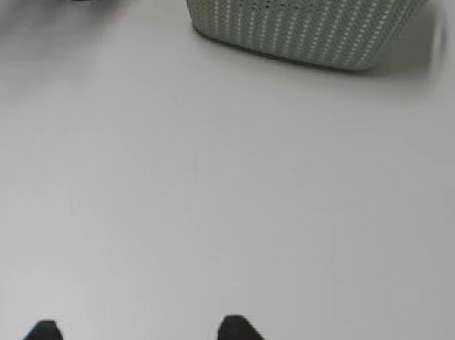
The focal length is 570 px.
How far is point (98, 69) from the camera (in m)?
0.465
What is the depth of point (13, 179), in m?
0.402
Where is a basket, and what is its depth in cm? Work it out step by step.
Pixel: (309, 15)
Edge pixels: (195, 29), (406, 29)
Apparent size = 406 − 195 = 211 px
Actual size ≈ 16.2 cm
Depth = focal length × actual size ÷ apparent size = 570 × 16.2 ÷ 211 = 43.8 cm
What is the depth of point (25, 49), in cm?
47.8
